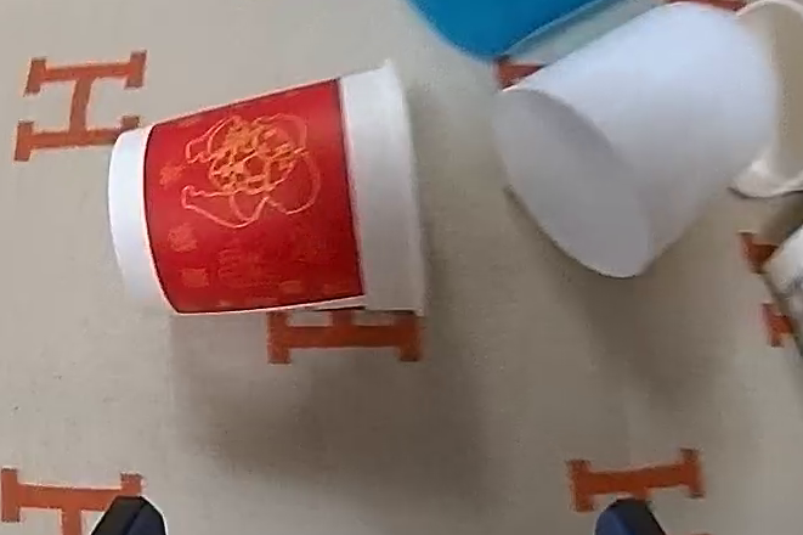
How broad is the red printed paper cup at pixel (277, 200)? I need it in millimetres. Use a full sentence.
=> Width-wise, the red printed paper cup at pixel (277, 200) comes in at 56 mm.
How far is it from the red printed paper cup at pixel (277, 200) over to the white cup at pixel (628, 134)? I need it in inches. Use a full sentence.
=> Between the red printed paper cup at pixel (277, 200) and the white cup at pixel (628, 134), the distance is 4.0 in.
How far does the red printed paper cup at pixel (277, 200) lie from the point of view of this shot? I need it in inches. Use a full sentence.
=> Along the camera's viewing axis, the red printed paper cup at pixel (277, 200) is 7.2 in out.
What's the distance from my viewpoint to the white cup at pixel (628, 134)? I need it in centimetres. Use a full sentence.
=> The white cup at pixel (628, 134) appears at a camera distance of 20.3 cm.
